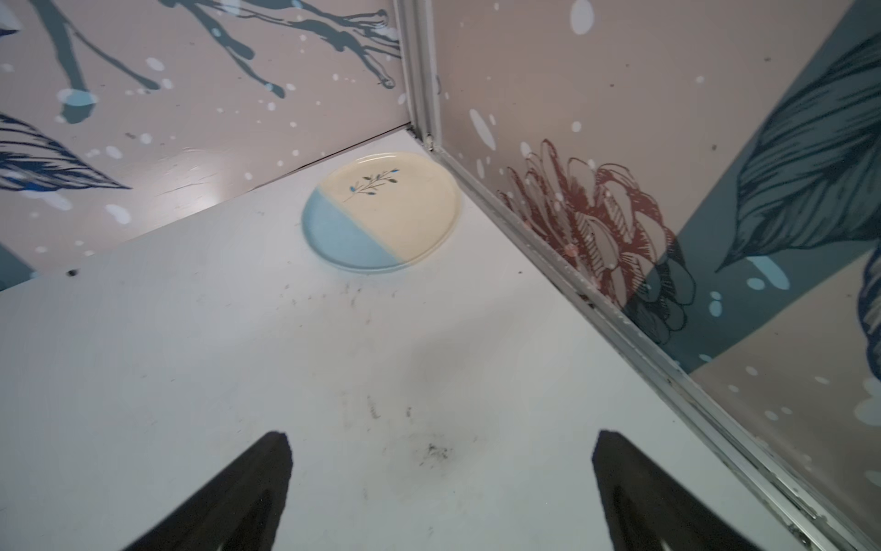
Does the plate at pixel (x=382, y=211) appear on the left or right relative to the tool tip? left
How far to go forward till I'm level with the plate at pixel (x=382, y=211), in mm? 330 mm
